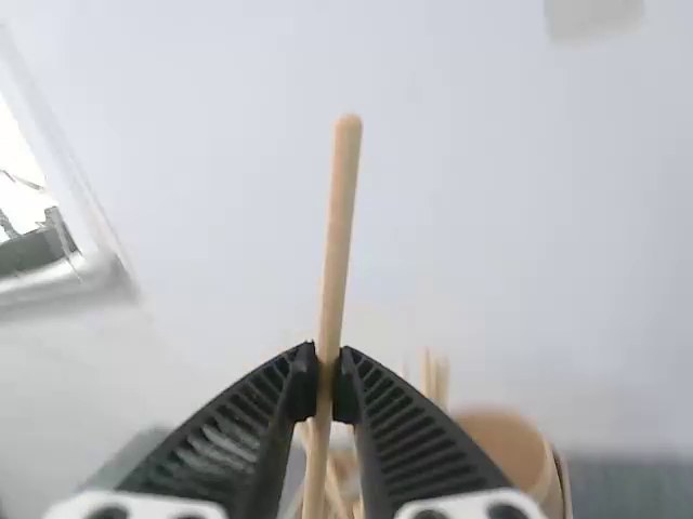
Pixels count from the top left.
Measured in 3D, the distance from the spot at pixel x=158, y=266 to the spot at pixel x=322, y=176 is 24.9 cm.
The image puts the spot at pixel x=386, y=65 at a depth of 37.9 cm.
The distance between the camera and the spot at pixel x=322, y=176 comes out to 44.0 cm.
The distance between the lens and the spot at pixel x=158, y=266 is 56.6 cm.
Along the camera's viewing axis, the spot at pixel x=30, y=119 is 54.3 cm out.
